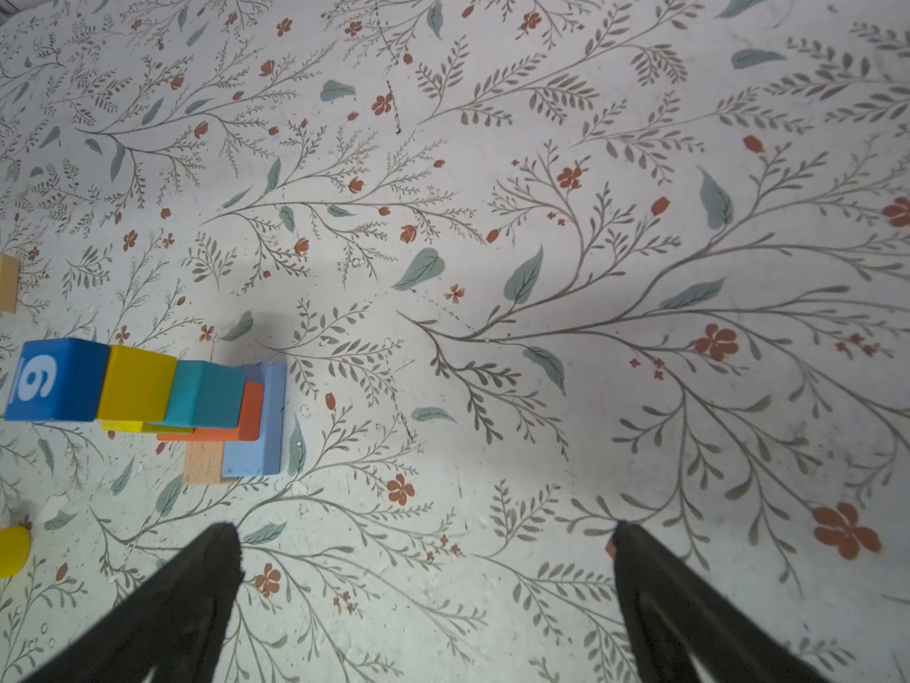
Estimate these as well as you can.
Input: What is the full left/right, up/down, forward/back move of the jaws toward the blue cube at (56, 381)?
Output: Left: 5.4 inches, up: 0.1 inches and forward: 2.5 inches.
